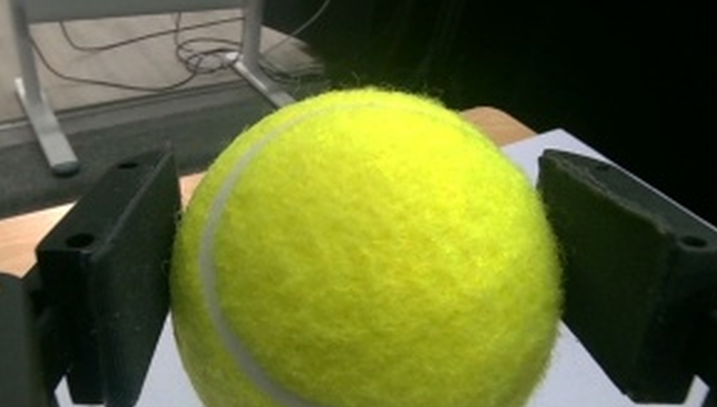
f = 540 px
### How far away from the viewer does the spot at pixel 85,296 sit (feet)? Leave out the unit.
0.2

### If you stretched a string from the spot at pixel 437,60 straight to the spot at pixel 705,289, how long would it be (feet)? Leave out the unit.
5.4

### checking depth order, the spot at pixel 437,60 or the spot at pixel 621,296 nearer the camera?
spot at pixel 621,296

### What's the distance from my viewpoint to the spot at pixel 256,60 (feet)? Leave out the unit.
7.0

